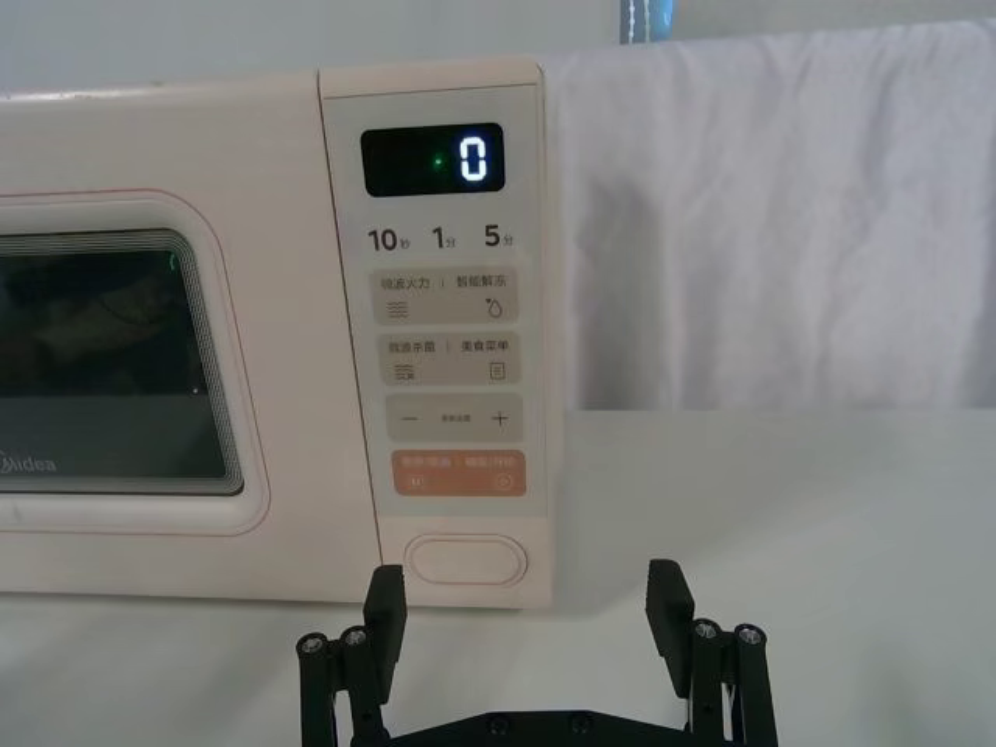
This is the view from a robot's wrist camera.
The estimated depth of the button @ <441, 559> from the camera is 28.8 cm.
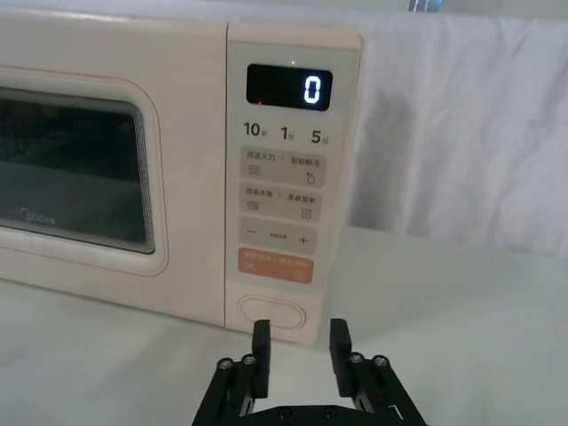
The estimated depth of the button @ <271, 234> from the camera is 25.9 cm.
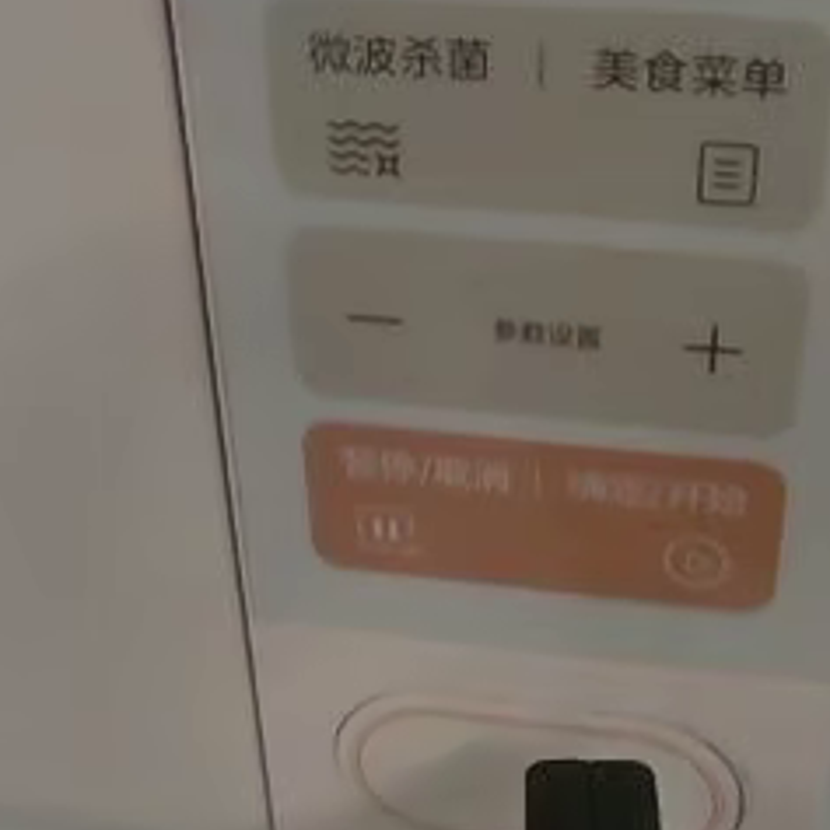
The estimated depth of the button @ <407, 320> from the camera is 15.9 cm.
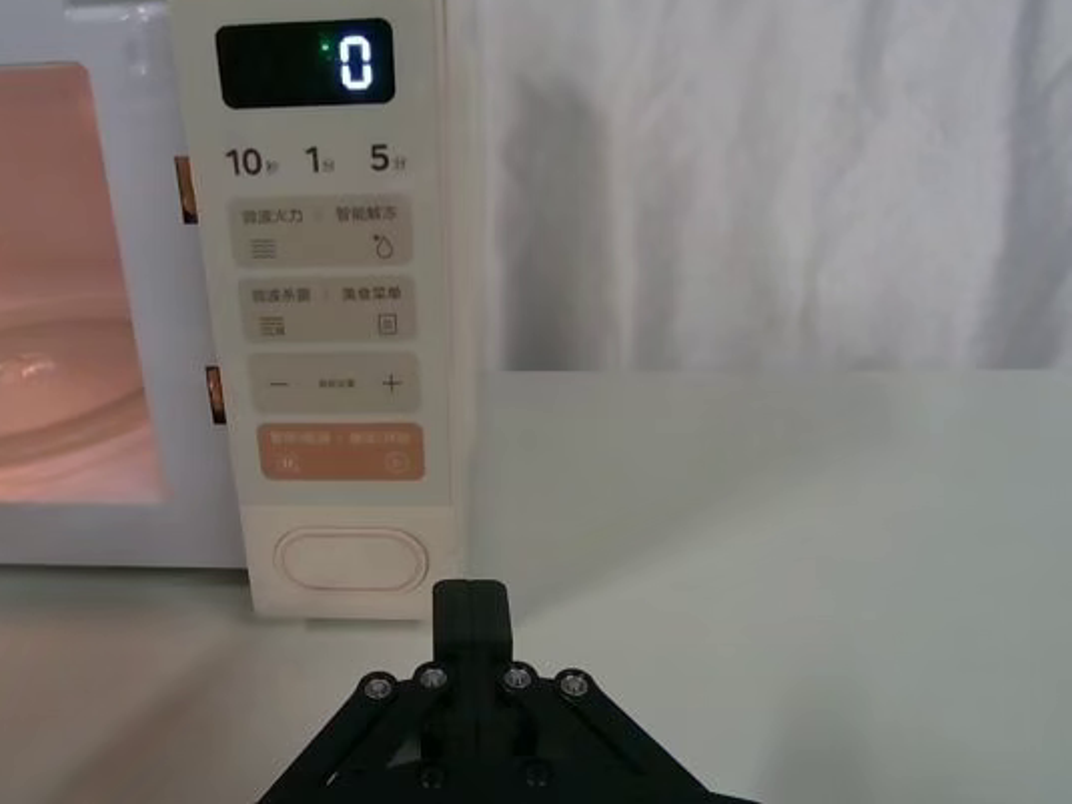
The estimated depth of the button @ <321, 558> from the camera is 29.6 cm.
